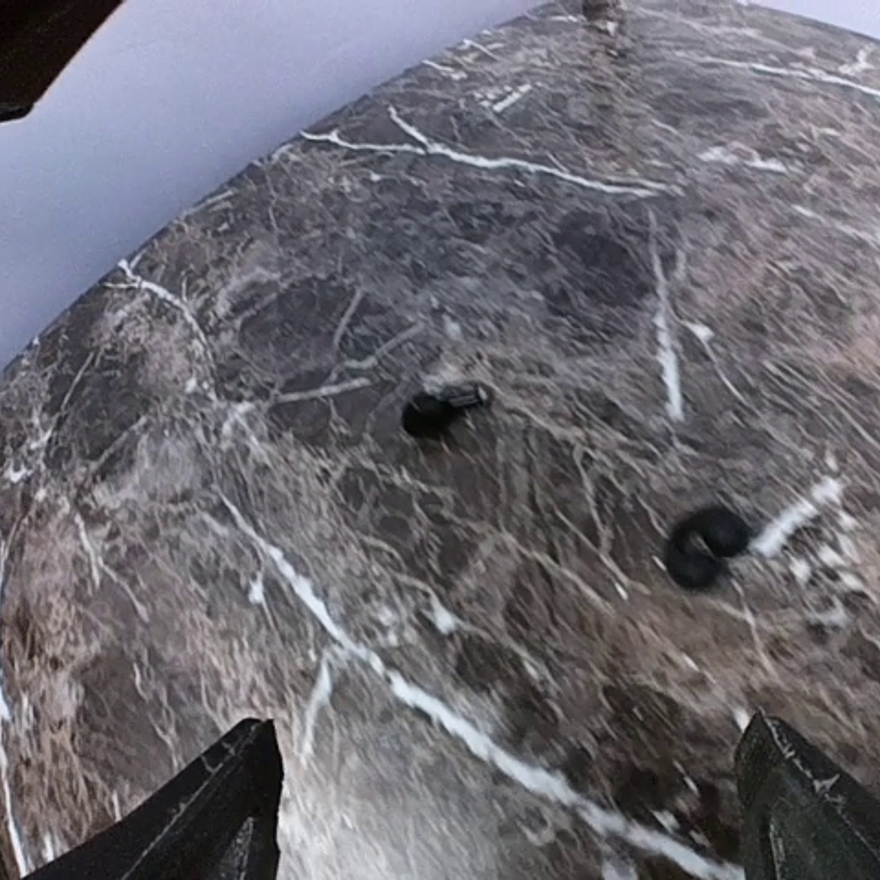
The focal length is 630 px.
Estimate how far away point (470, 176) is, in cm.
32.0
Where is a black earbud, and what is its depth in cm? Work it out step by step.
Position in the image: (710, 536)
Endpoints: (671, 577), (734, 514)
Size in pixels = √((734 - 671)² + (577 - 514)²) = 89 px
Real size ≈ 2.6 cm
Distance from the camera = focal length · real size / size in pixels = 630 · 2.6 / 89 = 18.4 cm
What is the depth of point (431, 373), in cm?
24.4
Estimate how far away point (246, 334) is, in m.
0.29
